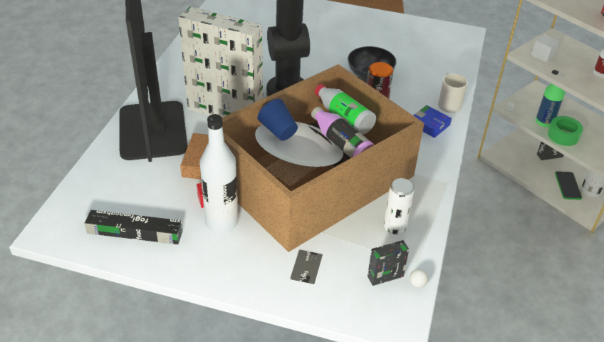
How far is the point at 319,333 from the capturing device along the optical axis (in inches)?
55.84

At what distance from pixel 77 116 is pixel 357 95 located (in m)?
1.591

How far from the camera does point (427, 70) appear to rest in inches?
81.90

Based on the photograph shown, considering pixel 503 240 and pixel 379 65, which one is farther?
pixel 503 240

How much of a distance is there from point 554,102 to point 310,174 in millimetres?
1220

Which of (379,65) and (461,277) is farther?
(461,277)

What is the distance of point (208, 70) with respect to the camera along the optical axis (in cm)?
179.0

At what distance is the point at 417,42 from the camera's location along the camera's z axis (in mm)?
2192

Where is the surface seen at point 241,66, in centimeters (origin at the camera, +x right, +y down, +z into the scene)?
(-15.1, -25.9, 173.8)

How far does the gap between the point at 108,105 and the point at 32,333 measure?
1.137 meters

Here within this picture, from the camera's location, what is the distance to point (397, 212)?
1547 mm

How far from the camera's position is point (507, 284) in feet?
7.713

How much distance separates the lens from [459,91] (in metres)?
1.887

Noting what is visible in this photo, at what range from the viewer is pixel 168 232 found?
1.536 m

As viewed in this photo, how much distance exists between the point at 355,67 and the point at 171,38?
62.02 inches

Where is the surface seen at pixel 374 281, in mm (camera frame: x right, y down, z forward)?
(153, 232, 1480)
